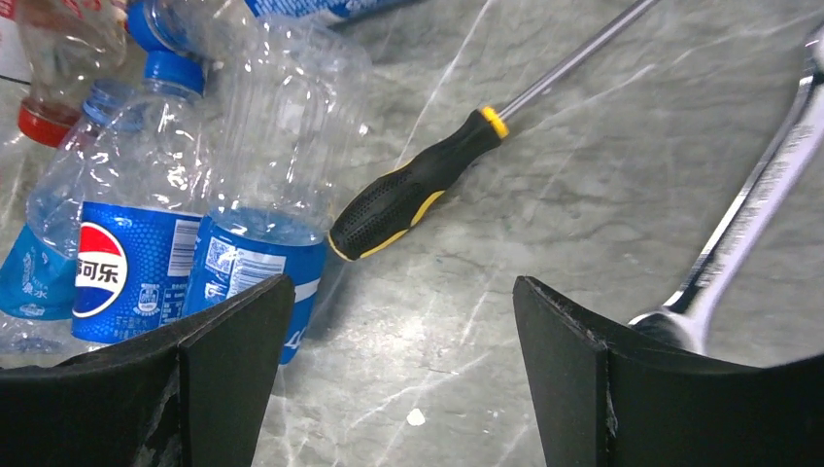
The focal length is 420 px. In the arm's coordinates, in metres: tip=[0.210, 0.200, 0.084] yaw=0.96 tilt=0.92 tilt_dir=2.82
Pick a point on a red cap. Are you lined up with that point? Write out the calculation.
Red cap: pixel (47, 130)
Where the gripper would land if lowered straight down: (460, 266)
Offset right in the picture: about -0.263 m
Offset up in the picture: about 0.084 m
Picture right, in the arm's axes = (cos(yaw), sin(yaw)) = (cos(0.96), sin(0.96)) = (0.574, 0.819)
Picture up, in the arm's axes = (-sin(yaw), cos(yaw)) = (-0.819, 0.574)
Move = offset right * picture right + offset up * picture up = -0.263 * (0.574, 0.819) + 0.084 * (-0.819, 0.574) = (-0.220, -0.167) m
Goal = tip + move = (0.210, 0.200) + (-0.220, -0.167) = (-0.010, 0.033) m
Length of the move = sqrt((-0.220)^2 + (-0.167)^2) = 0.276 m
Lined up (within 0.02 m)? 0.276 >= 0.02, so no
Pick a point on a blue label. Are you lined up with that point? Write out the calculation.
Blue label: pixel (135, 253)
Where the gripper would land if lowered straight down: (460, 266)
Offset right in the picture: about -0.172 m
Offset up in the picture: about 0.007 m
Picture right, in the arm's axes = (cos(yaw), sin(yaw)) = (cos(0.96), sin(0.96)) = (0.574, 0.819)
Picture up, in the arm's axes = (-sin(yaw), cos(yaw)) = (-0.819, 0.574)
Move = offset right * picture right + offset up * picture up = -0.172 * (0.574, 0.819) + 0.007 * (-0.819, 0.574) = (-0.104, -0.137) m
Goal = tip + move = (0.210, 0.200) + (-0.104, -0.137) = (0.106, 0.063) m
Length of the move = sqrt((-0.104)^2 + (-0.137)^2) = 0.172 m
Lined up (within 0.02 m)? 0.172 >= 0.02, so no
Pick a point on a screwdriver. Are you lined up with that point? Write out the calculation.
Screwdriver: pixel (385, 211)
Where the gripper would land if lowered straight down: (460, 266)
Offset right in the picture: about -0.028 m
Offset up in the picture: about 0.028 m
Picture right, in the arm's axes = (cos(yaw), sin(yaw)) = (cos(0.96), sin(0.96)) = (0.574, 0.819)
Picture up, in the arm's axes = (-sin(yaw), cos(yaw)) = (-0.819, 0.574)
Move = offset right * picture right + offset up * picture up = -0.028 * (0.574, 0.819) + 0.028 * (-0.819, 0.574) = (-0.039, -0.007) m
Goal = tip + move = (0.210, 0.200) + (-0.039, -0.007) = (0.171, 0.193) m
Length of the move = sqrt((-0.039)^2 + (-0.007)^2) = 0.040 m
Lined up (within 0.02 m)? 0.040 >= 0.02, so no
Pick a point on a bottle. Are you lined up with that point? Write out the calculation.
Bottle: pixel (295, 104)
Where the gripper would land if lowered straight down: (460, 266)
Offset right in the picture: about -0.094 m
Offset up in the picture: about 0.091 m
Picture right, in the arm's axes = (cos(yaw), sin(yaw)) = (cos(0.96), sin(0.96)) = (0.574, 0.819)
Picture up, in the arm's axes = (-sin(yaw), cos(yaw)) = (-0.819, 0.574)
Move = offset right * picture right + offset up * picture up = -0.094 * (0.574, 0.819) + 0.091 * (-0.819, 0.574) = (-0.128, -0.025) m
Goal = tip + move = (0.210, 0.200) + (-0.128, -0.025) = (0.082, 0.175) m
Length of the move = sqrt((-0.128)^2 + (-0.025)^2) = 0.130 m
Lined up (within 0.02 m)? 0.130 >= 0.02, so no
